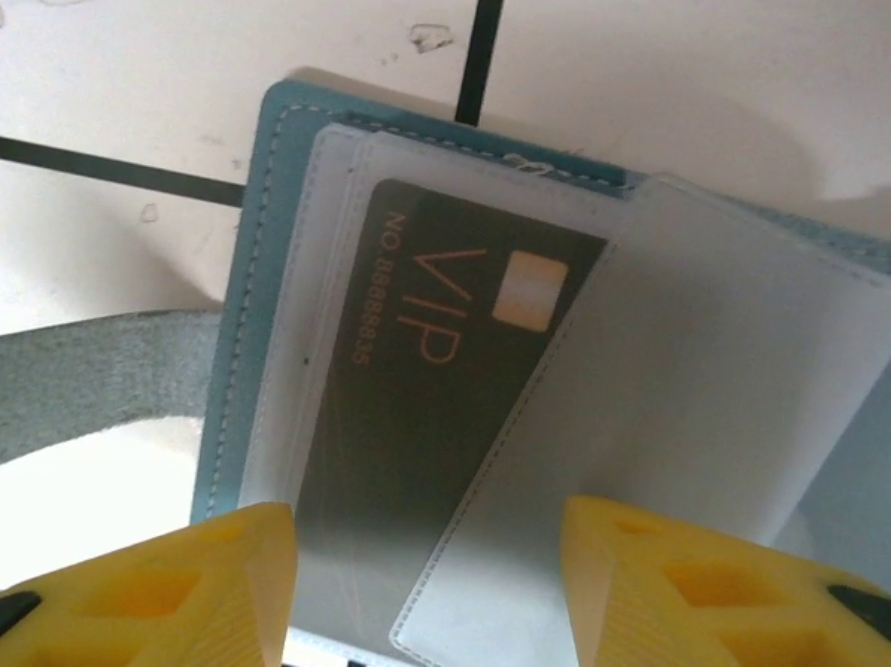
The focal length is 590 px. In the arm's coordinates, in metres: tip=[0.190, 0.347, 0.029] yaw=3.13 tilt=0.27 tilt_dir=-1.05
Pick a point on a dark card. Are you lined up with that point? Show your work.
Dark card: pixel (429, 355)
Where the gripper would land: (432, 508)
Error right in the image ~ 0.001 m
Error up in the image ~ 0.028 m
Image right, in the arm's axes = (cos(yaw), sin(yaw)) = (cos(3.13), sin(3.13)) = (-1.000, 0.012)
Image up, in the arm's axes = (-sin(yaw), cos(yaw)) = (-0.012, -1.000)
Move = error right * image right + error up * image up = 0.001 * (-1.000, 0.012) + 0.028 * (-0.012, -1.000) = (-0.001, -0.028) m
Target = tip + move = (0.190, 0.347) + (-0.001, -0.028) = (0.189, 0.319) m
Distance to move = sqrt((-0.001)**2 + (-0.028)**2) = 0.028 m
Lined up (within 0.02 m)? 0.028 >= 0.02, so no
